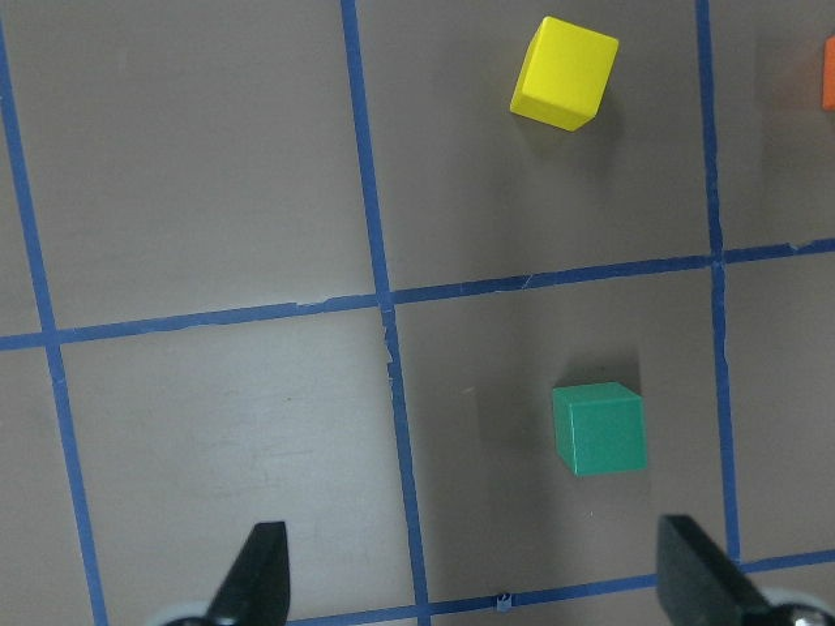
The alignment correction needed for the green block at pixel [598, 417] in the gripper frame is 101 millimeters right and 36 millimeters down.
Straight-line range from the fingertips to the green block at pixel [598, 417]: 256 millimeters.
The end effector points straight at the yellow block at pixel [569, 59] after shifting 77 millimeters right and 190 millimeters up.
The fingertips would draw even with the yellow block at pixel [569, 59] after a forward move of 236 millimeters.
